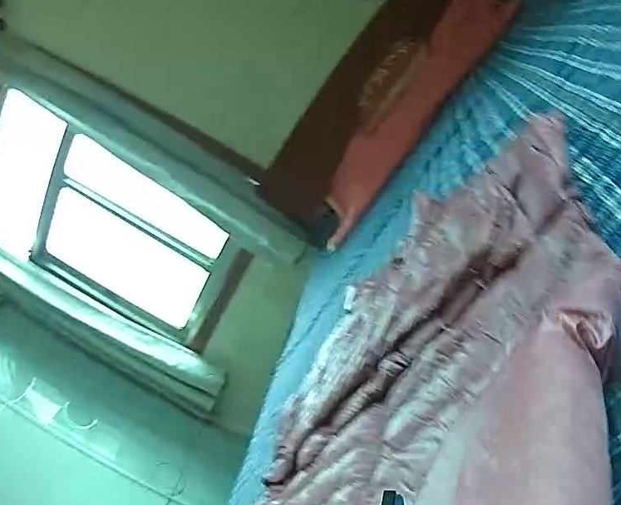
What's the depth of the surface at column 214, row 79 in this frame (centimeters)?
215.1 centimeters.
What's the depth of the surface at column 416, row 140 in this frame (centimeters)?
153.1 centimeters.
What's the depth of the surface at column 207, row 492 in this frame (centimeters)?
247.0 centimeters.
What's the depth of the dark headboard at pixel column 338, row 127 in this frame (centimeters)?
204.0 centimeters.
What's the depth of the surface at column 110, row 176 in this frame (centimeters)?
255.8 centimeters.
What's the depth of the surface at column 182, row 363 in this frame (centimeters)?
267.3 centimeters.
